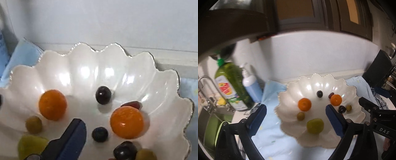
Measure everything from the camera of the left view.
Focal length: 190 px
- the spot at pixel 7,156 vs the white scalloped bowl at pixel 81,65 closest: spot at pixel 7,156
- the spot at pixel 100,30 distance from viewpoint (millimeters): 325
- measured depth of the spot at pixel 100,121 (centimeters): 27.7
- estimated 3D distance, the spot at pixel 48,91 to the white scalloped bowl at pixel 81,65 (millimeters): 79
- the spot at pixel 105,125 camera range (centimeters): 26.9
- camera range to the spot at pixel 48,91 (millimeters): 284
